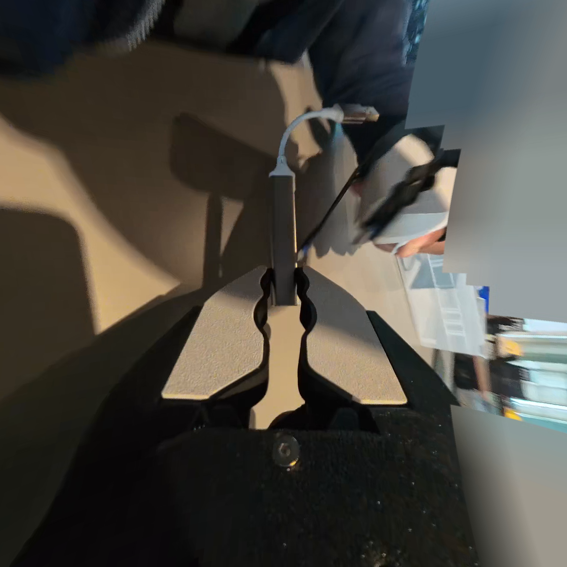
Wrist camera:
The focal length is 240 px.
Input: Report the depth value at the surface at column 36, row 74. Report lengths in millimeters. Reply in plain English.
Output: The depth is 102 mm.
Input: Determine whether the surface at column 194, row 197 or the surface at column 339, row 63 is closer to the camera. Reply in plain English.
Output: The nearer one is the surface at column 194, row 197.
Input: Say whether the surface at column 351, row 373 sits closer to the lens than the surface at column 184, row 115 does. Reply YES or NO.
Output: YES
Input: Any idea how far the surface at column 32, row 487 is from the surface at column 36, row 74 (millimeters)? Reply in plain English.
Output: Estimated: 166 mm.
